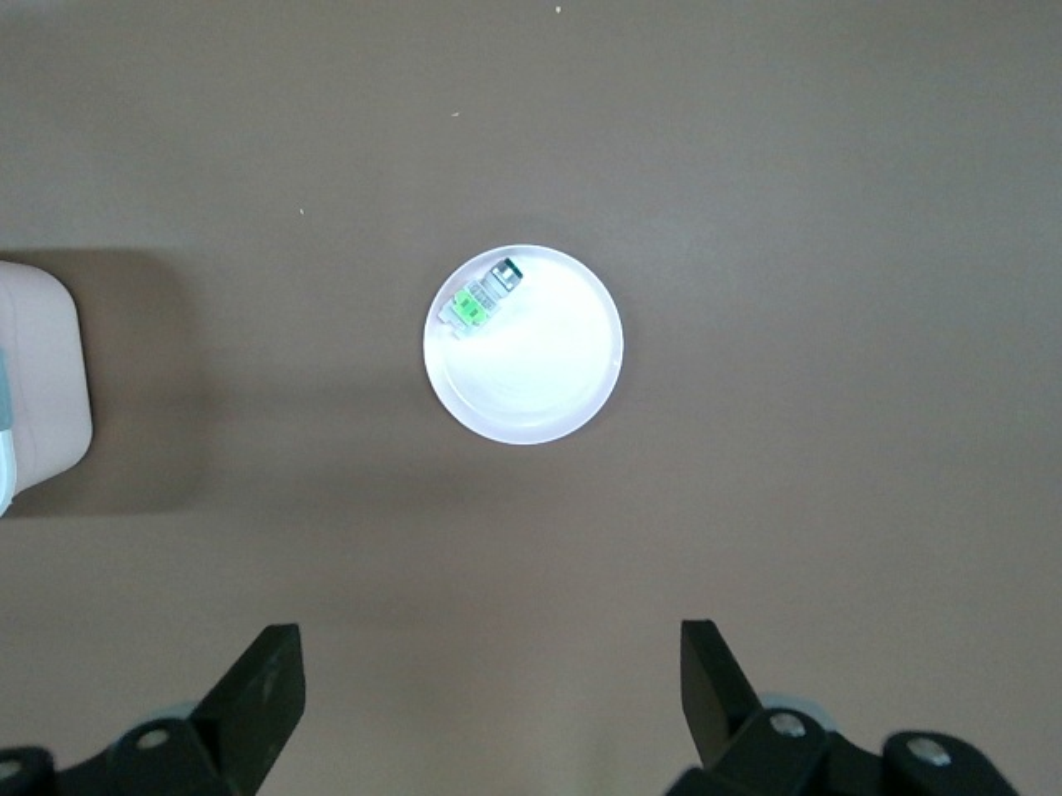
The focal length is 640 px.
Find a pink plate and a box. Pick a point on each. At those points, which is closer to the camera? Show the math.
Pink plate: at (545, 378), depth ≈ 61.2 cm
Box: at (35, 388), depth ≈ 52.6 cm
Comparison: 52.6 < 61.2
Closer to the camera: box
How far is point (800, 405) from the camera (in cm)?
61.7
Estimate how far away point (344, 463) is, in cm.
62.6
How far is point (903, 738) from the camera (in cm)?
9.9
